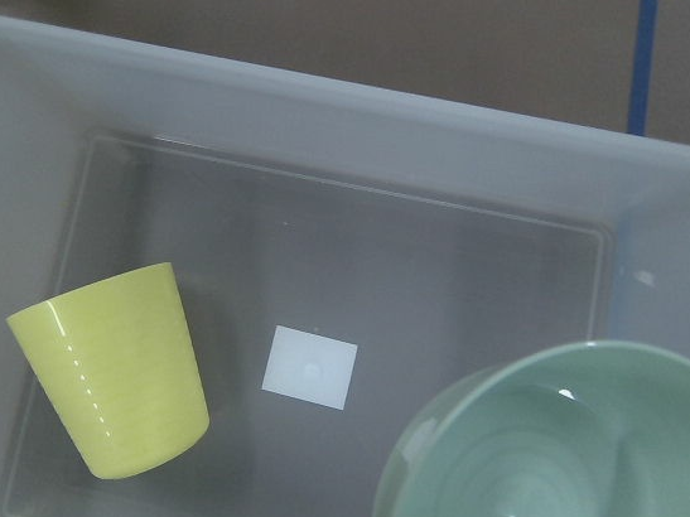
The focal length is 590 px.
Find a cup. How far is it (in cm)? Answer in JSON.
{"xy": [106, 346], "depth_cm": 24.9}
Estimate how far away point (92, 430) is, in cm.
25.3
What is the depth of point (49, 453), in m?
0.309
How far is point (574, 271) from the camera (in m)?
0.320
